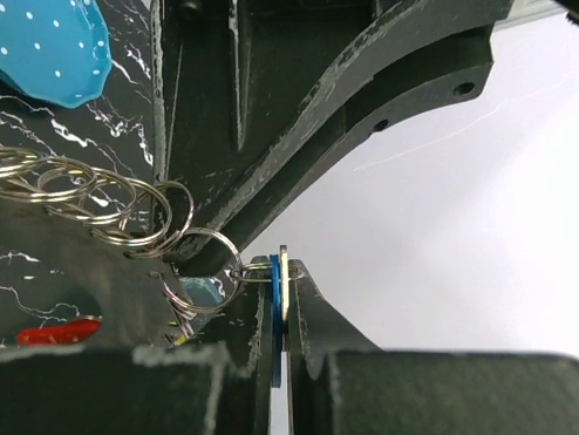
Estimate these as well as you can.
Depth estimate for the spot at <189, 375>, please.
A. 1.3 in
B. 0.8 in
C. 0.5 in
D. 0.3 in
A
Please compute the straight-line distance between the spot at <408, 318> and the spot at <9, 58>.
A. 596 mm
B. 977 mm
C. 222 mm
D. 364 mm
A
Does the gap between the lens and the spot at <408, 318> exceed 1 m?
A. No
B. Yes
A
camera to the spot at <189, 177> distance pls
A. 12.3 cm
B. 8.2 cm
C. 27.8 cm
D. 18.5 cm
A
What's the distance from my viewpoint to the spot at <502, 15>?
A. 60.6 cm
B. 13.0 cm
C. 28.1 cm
B
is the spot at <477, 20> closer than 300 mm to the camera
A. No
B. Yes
B
